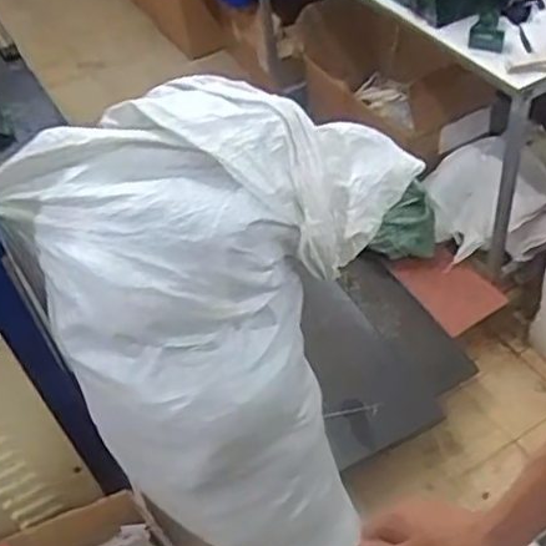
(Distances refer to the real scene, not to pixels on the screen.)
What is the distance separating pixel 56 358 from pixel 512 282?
4.262ft

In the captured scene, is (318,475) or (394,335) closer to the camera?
(318,475)

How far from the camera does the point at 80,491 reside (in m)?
1.304

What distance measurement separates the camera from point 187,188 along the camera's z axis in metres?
0.964

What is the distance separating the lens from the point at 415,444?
166.9 centimetres

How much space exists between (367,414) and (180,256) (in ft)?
2.857

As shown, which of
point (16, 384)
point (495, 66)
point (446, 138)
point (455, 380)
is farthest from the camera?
point (446, 138)

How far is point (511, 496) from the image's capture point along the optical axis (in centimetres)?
53.5

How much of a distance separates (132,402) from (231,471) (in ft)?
0.628

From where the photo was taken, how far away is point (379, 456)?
1626 mm

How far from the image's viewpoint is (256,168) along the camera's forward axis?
3.073ft

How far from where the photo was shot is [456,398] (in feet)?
5.797

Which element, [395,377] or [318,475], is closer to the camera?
[318,475]

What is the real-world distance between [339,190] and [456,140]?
4.184ft

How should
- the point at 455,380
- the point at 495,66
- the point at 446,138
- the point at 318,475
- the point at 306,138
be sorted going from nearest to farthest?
the point at 306,138 < the point at 318,475 < the point at 495,66 < the point at 455,380 < the point at 446,138

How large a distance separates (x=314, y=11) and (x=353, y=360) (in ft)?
3.815

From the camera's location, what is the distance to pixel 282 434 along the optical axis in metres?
1.116

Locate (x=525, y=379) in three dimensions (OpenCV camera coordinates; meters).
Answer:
(0.654, 0.275, 1.819)

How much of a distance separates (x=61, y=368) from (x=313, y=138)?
540 mm

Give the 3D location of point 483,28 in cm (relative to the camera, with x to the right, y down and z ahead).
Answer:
(48.5, -56.1, 168.9)

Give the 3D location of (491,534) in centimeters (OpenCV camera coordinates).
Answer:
(17.1, 20.5, 54.4)

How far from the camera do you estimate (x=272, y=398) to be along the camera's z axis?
3.500 feet

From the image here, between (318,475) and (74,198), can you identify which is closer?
(74,198)
